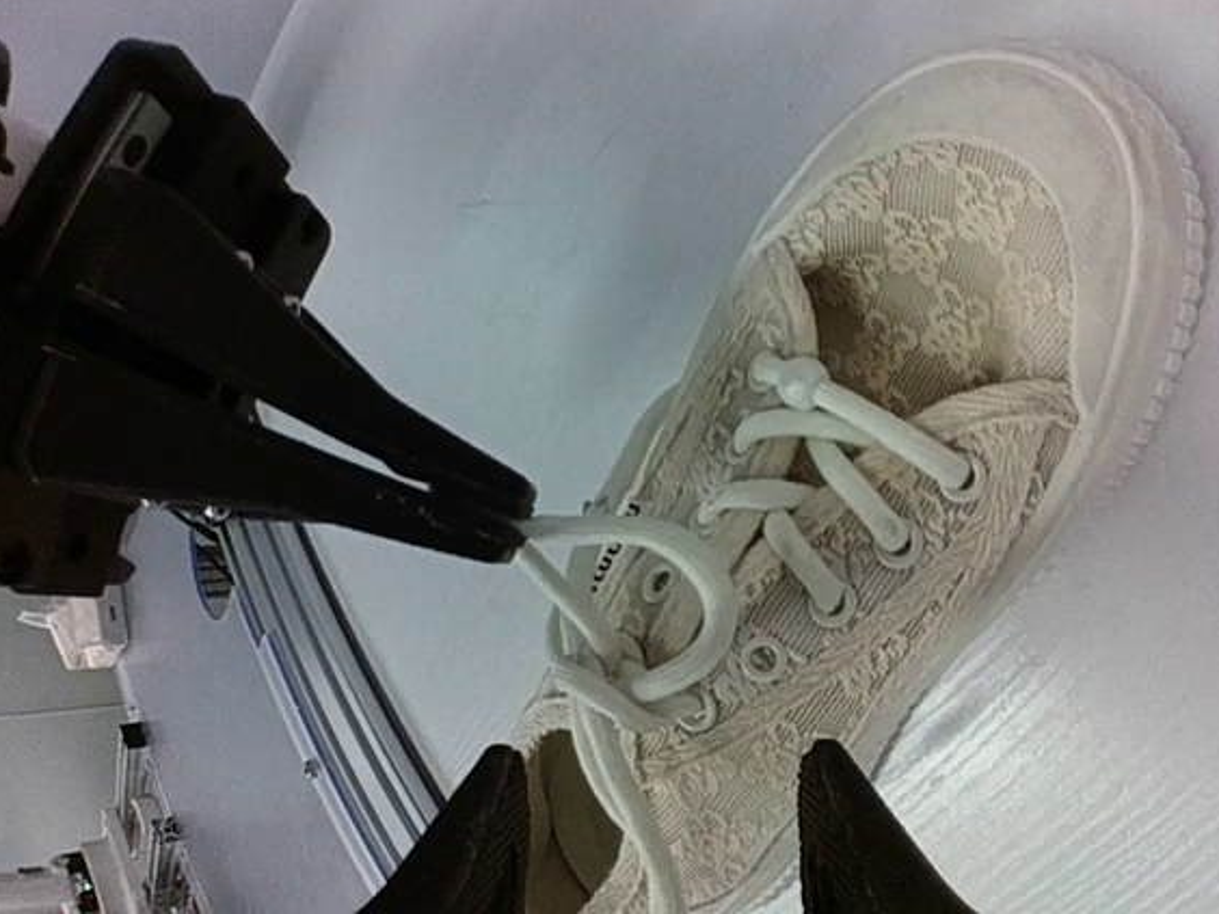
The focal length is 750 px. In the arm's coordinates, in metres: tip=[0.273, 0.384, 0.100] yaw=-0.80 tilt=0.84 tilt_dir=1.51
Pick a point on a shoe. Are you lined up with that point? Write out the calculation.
Shoe: pixel (943, 346)
Spot straight below the gripper: (821, 693)
Error right in the picture ≈ 0.020 m
Error up in the picture ≈ 0.065 m
Picture right, in the arm's axes = (cos(yaw), sin(yaw)) = (cos(-0.80), sin(-0.80)) = (0.697, -0.717)
Picture up, in the arm's axes = (-sin(yaw), cos(yaw)) = (0.717, 0.697)
Move = error right × picture right + error up × picture up = 0.020 × (0.697, -0.717) + 0.065 × (0.717, 0.697) = (0.061, 0.031) m
New position = tip + move = (0.273, 0.384) + (0.061, 0.031) = (0.334, 0.415) m
Distance to move = √(0.061² + 0.031²) = 0.068 m
Lined up (within 0.02 m)? 0.068 ≥ 0.02, so no
